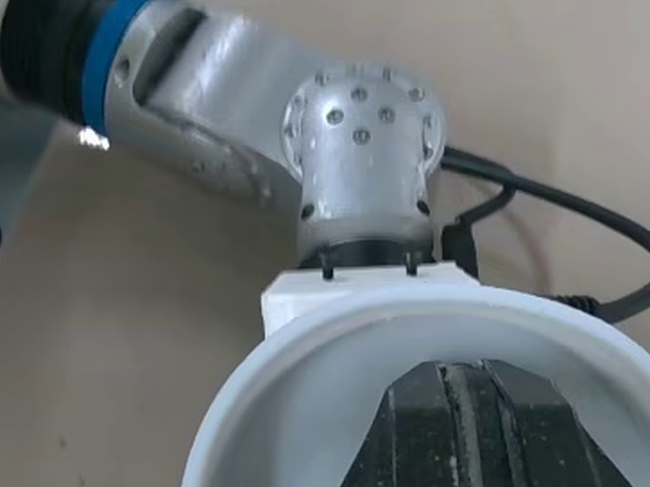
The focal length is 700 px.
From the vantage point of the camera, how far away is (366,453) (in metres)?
0.071

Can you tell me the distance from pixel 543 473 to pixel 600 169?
269mm

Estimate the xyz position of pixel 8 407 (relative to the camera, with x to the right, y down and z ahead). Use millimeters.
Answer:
(-109, 57, 250)

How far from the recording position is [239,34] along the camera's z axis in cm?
24.0

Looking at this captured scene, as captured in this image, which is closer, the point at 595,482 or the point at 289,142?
the point at 595,482

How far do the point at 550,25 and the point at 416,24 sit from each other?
69mm

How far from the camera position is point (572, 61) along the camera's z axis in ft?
1.128

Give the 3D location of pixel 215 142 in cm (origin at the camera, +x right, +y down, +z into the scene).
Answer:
(-3.5, -3.2, 23.9)

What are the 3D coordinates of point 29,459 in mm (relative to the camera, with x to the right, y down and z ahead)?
(-98, 72, 239)

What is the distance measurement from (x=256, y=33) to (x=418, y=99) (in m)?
0.058

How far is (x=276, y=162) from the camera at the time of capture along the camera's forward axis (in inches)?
9.21

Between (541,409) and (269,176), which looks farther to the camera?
(269,176)

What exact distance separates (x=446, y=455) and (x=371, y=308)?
30mm

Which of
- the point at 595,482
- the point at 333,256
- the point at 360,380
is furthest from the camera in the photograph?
the point at 333,256

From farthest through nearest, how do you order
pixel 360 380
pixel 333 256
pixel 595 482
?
pixel 333 256
pixel 360 380
pixel 595 482

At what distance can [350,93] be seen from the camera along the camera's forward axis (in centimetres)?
23.0

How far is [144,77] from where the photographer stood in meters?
0.239

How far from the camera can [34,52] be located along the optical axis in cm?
24.5

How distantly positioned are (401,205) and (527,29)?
19.0cm

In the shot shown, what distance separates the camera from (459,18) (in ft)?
1.185

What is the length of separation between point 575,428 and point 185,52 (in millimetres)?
204

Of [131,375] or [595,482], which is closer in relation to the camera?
[595,482]

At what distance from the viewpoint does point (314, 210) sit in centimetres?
21.8
